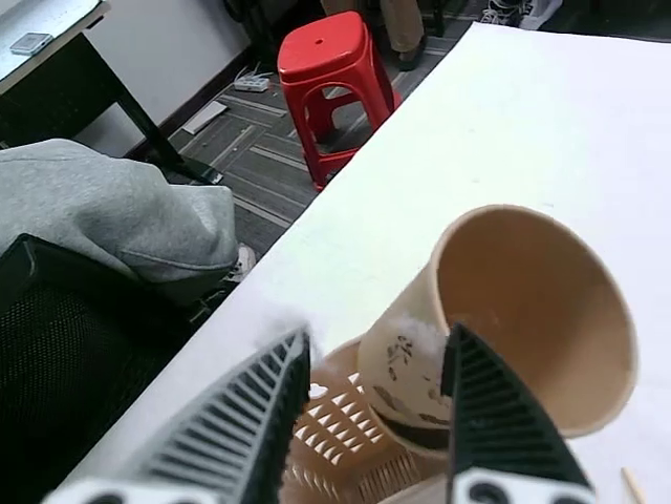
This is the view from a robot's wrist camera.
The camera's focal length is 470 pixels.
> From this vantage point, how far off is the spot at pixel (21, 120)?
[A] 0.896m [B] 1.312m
[B] 1.312m
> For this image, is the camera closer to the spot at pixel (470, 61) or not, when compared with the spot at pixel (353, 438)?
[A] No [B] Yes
[A] No
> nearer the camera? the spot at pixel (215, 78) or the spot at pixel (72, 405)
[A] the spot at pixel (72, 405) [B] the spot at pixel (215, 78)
[A] the spot at pixel (72, 405)
